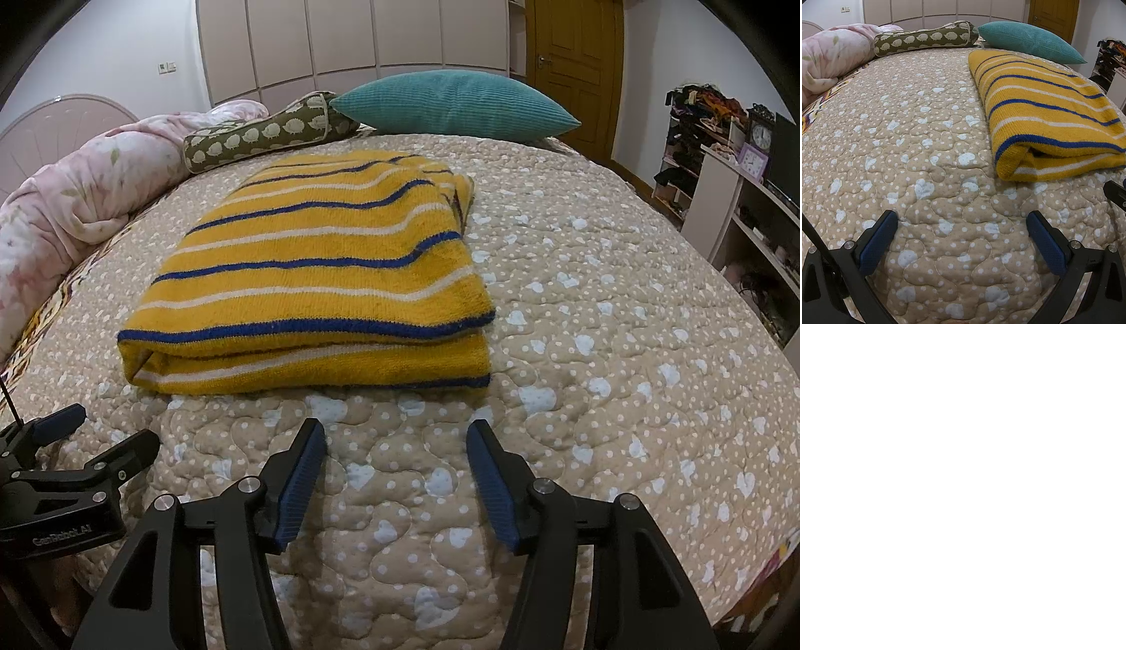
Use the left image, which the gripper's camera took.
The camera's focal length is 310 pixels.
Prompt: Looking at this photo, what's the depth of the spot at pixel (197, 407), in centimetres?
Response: Around 14 centimetres

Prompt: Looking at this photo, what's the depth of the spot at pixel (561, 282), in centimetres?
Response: Around 18 centimetres

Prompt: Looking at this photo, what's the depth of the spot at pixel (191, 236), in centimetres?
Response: Around 16 centimetres

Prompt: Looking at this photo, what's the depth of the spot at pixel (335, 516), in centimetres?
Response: Around 10 centimetres

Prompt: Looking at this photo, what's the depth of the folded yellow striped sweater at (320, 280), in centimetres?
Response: Around 14 centimetres

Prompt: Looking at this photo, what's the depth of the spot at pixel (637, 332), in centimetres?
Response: Around 15 centimetres

